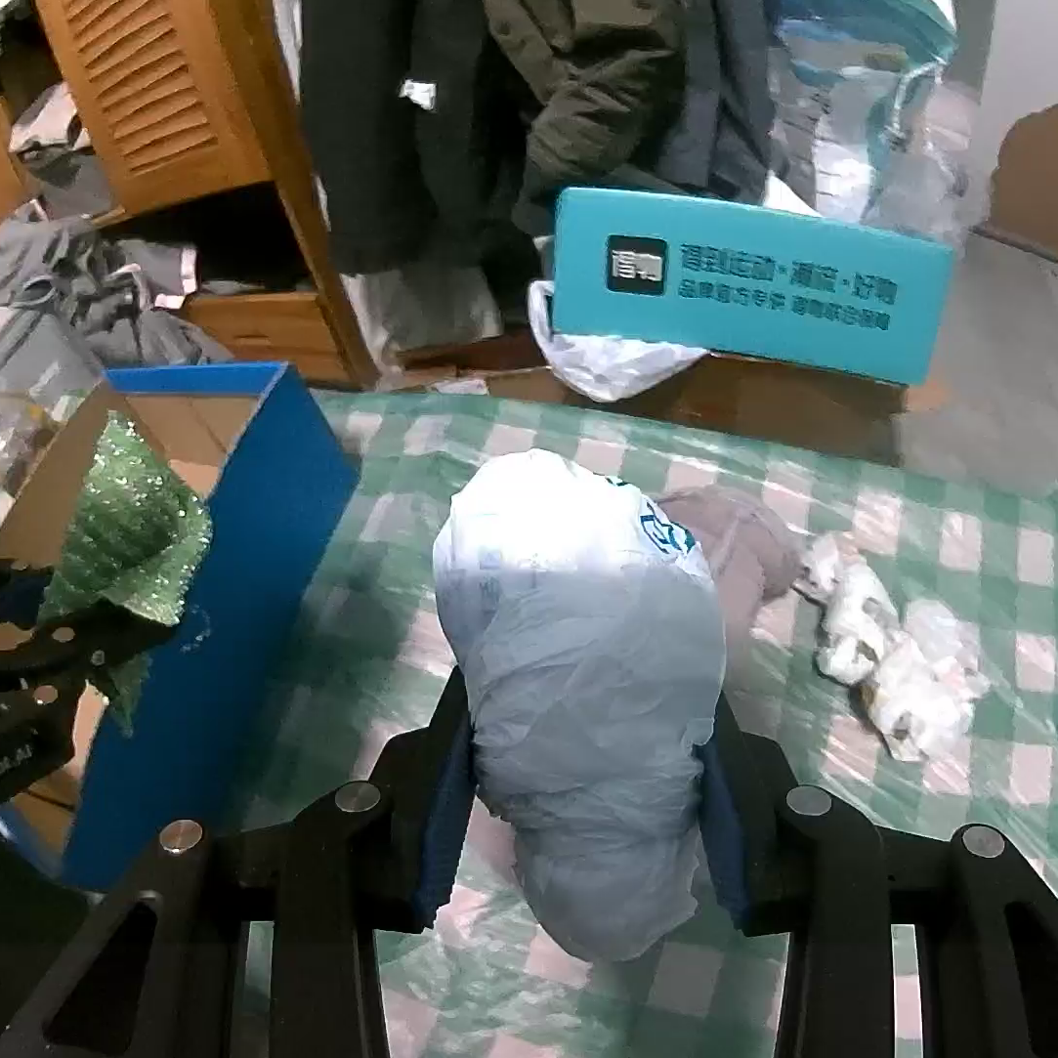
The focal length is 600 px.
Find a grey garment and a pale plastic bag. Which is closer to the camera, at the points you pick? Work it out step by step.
Grey garment: at (731, 52), depth ≈ 34.3 cm
Pale plastic bag: at (578, 612), depth ≈ 9.3 cm
Comparison: 9.3 < 34.3
Closer to the camera: pale plastic bag
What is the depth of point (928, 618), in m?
0.273
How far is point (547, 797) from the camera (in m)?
0.093
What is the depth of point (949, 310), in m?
1.011
